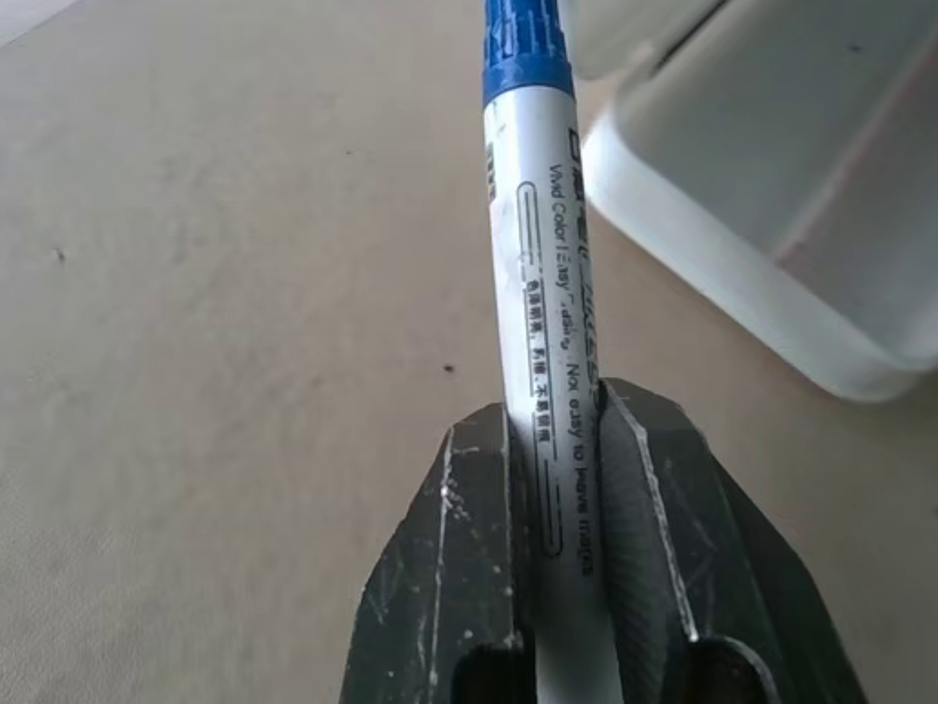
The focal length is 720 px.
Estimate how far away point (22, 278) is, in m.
0.122
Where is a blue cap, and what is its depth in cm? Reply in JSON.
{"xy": [525, 40], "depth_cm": 9.9}
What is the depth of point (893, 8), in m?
0.198
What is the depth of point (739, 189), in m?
0.159
